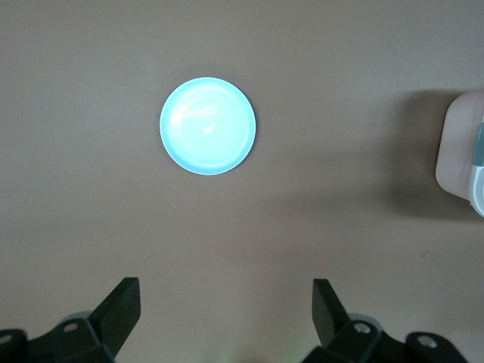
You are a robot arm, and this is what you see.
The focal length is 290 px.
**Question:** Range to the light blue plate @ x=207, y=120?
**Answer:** 22.7 inches

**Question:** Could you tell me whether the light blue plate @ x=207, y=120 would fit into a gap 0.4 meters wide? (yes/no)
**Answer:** yes

